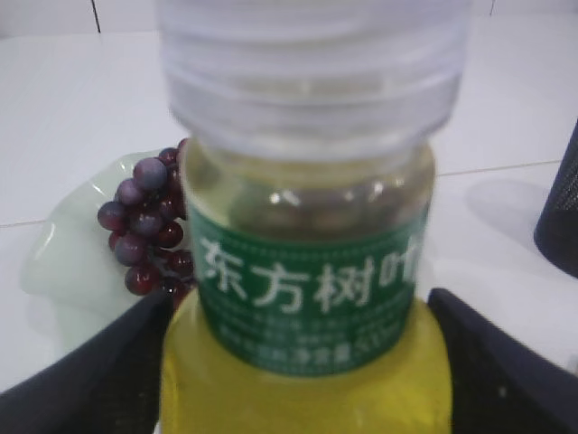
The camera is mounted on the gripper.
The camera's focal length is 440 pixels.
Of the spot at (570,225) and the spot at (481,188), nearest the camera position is the spot at (570,225).
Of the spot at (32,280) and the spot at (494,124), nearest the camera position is the spot at (32,280).
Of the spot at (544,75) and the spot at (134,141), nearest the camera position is the spot at (134,141).
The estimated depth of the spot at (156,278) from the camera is 0.264 m.
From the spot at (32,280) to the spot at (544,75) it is 0.672 m.
